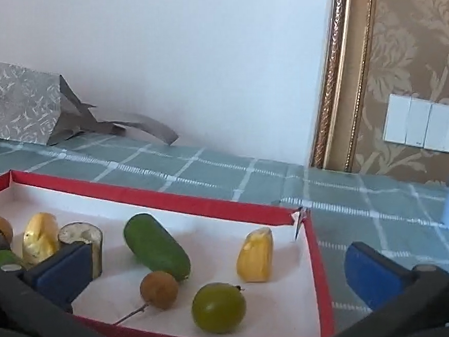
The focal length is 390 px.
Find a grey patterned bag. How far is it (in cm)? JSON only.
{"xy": [11, 102], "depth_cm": 57.9}
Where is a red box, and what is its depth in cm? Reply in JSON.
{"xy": [214, 211], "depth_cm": 37.4}
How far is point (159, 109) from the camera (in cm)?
85.9
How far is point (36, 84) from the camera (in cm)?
57.0
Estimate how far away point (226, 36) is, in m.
0.798
